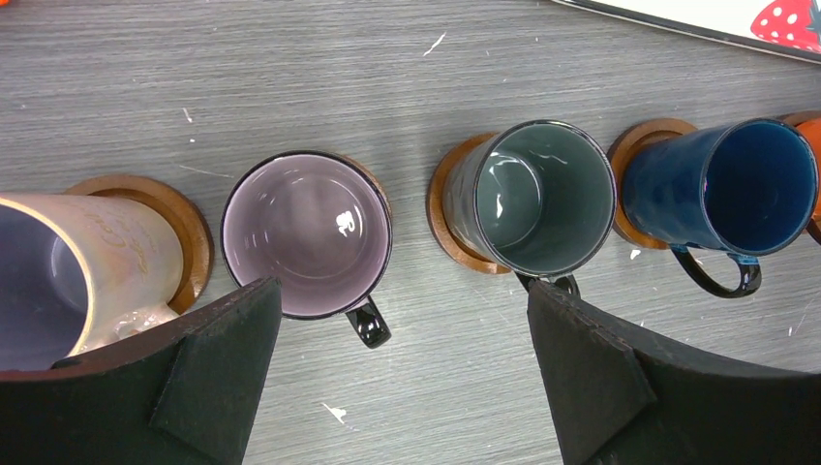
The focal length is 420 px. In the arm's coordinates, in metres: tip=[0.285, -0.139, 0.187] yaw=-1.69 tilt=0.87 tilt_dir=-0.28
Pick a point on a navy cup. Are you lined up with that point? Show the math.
Navy cup: at (719, 186)
Where the gripper would land if lowered vertically: (378, 265)
Error right in the image ≈ 0.281 m
Error up in the image ≈ 0.054 m
Image right, in the arm's axes = (cos(yaw), sin(yaw)) = (cos(-1.69), sin(-1.69)) = (-0.119, -0.993)
Image up, in the arm's axes = (-sin(yaw), cos(yaw)) = (0.993, -0.119)
Move = error right · image right + error up · image up = 0.281 · (-0.119, -0.993) + 0.054 · (0.993, -0.119) = (0.020, -0.285) m
Goal = tip + move = (0.285, -0.139) + (0.020, -0.285) = (0.305, -0.424) m
Length of the move = √(0.020² + (-0.285)²) = 0.286 m
Lined up (within 0.02 m)? 0.286 ≥ 0.02, so no
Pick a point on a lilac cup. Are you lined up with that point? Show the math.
Lilac cup: at (306, 218)
Where the gripper would land if lowered vertically: (378, 265)
Error right in the image ≈ -0.043 m
Error up in the image ≈ 0.027 m
Image right, in the arm's axes = (cos(yaw), sin(yaw)) = (cos(-1.69), sin(-1.69)) = (-0.119, -0.993)
Image up, in the arm's axes = (-sin(yaw), cos(yaw)) = (0.993, -0.119)
Move = error right · image right + error up · image up = -0.043 · (-0.119, -0.993) + 0.027 · (0.993, -0.119) = (0.032, 0.039) m
Goal = tip + move = (0.285, -0.139) + (0.032, 0.039) = (0.317, -0.100) m
Length of the move = √(0.032² + 0.039²) = 0.050 m
Lined up (within 0.02 m)? 0.050 ≥ 0.02, so no
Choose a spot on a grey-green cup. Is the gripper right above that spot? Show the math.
Grey-green cup: at (529, 202)
Where the gripper would land if lowered vertically: (378, 265)
Error right in the image ≈ 0.126 m
Error up in the image ≈ 0.039 m
Image right, in the arm's axes = (cos(yaw), sin(yaw)) = (cos(-1.69), sin(-1.69)) = (-0.119, -0.993)
Image up, in the arm's axes = (-sin(yaw), cos(yaw)) = (0.993, -0.119)
Move = error right · image right + error up · image up = 0.126 · (-0.119, -0.993) + 0.039 · (0.993, -0.119) = (0.024, -0.130) m
Goal = tip + move = (0.285, -0.139) + (0.024, -0.130) = (0.309, -0.269) m
Length of the move = √(0.024² + (-0.130)²) = 0.132 m
Lined up (within 0.02 m)? 0.132 ≥ 0.02, so no
